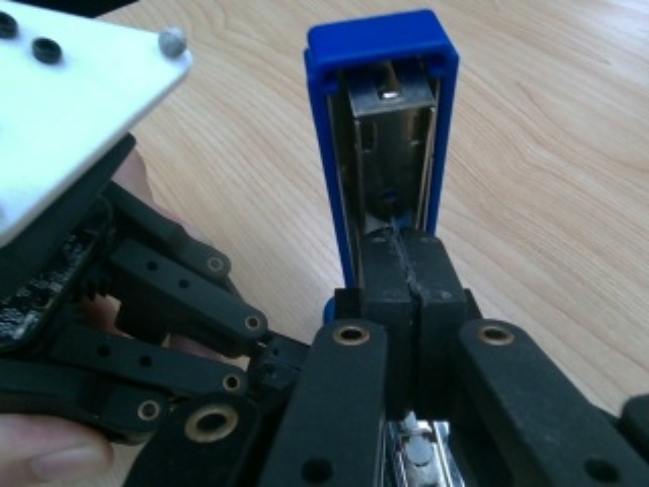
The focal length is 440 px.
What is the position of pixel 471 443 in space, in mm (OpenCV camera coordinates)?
(23, 31, 66)

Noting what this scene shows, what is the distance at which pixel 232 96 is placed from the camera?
291mm

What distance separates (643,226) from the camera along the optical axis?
7.73 inches

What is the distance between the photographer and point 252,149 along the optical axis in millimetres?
259

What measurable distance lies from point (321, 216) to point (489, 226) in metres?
0.08

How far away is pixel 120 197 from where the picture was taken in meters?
0.14

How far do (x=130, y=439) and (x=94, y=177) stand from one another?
7.2cm

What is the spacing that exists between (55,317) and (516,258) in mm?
176

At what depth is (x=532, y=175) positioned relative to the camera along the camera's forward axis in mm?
222

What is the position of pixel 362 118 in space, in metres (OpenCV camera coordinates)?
(0.007, -0.022, 0.078)

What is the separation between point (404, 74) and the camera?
78 millimetres

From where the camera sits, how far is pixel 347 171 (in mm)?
92

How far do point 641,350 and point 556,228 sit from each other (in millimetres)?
64

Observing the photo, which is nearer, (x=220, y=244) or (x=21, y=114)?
(x=21, y=114)

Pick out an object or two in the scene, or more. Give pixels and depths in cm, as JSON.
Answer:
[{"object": "raised lid", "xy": [386, 112], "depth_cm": 7.8}]

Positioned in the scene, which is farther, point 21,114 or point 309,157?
point 309,157

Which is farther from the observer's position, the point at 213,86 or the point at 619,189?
the point at 213,86

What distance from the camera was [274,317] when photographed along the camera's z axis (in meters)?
0.20
